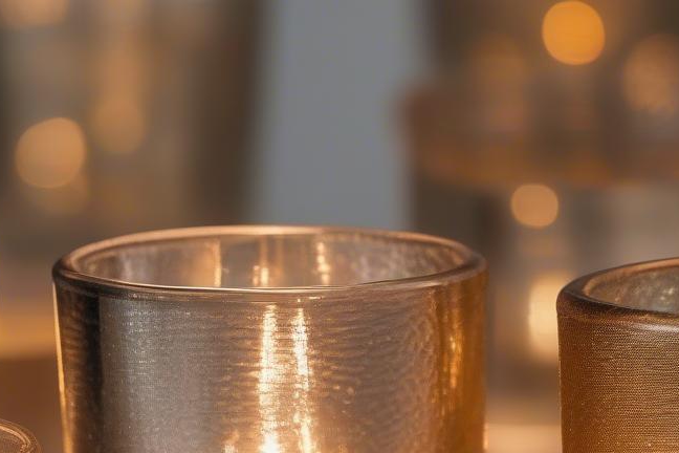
Need to know how long the glass rim at (277, 230) is before moving on.
a. 0.073 m
b. 0.037 m
Answer:
a
Tell me the distance from the viewpoint to the glass votive holder at (248, 424).
a. 0.518 m
b. 1.076 m
c. 2.237 m
Answer:
a
